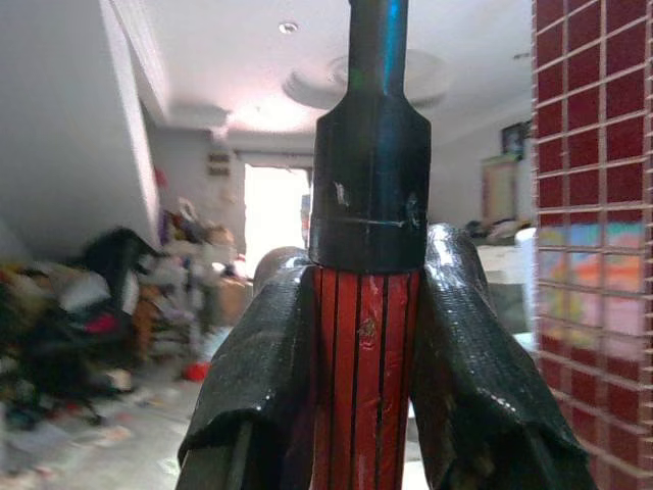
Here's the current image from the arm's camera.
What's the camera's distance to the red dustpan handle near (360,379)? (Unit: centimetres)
7.7 cm

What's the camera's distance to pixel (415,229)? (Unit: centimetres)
7.5 cm

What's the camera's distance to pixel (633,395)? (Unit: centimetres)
45.8 cm

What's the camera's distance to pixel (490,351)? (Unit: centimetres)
6.0 cm

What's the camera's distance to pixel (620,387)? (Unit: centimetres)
47.1 cm

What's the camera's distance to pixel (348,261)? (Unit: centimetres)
7.4 cm

